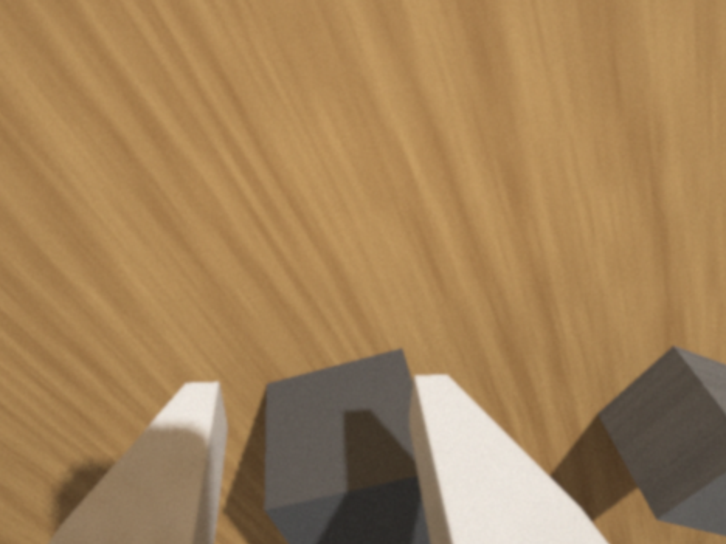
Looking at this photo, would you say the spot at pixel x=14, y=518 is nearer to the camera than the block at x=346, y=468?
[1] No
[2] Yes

1

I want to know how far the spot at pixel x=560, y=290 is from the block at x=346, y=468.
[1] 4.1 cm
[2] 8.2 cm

2

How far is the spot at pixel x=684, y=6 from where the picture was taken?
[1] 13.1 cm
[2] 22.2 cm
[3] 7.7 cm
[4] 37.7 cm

1

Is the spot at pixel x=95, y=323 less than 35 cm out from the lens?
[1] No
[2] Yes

2

